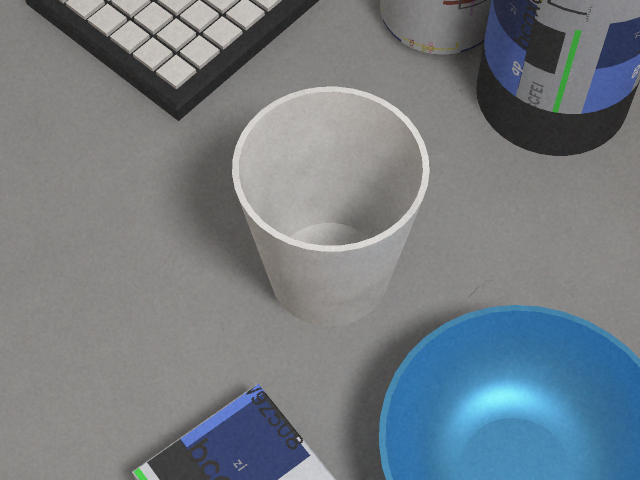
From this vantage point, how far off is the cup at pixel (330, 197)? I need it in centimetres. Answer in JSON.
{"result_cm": 62}
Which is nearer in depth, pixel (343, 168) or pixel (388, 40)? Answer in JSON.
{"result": "pixel (343, 168)"}
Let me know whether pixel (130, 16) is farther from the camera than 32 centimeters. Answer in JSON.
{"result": true}
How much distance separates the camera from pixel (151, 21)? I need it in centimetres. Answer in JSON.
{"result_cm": 69}
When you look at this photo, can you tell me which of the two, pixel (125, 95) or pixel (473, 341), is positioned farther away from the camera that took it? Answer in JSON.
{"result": "pixel (125, 95)"}
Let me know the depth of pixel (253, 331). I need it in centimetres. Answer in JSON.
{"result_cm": 61}
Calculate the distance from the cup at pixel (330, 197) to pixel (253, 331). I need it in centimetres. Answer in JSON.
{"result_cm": 8}
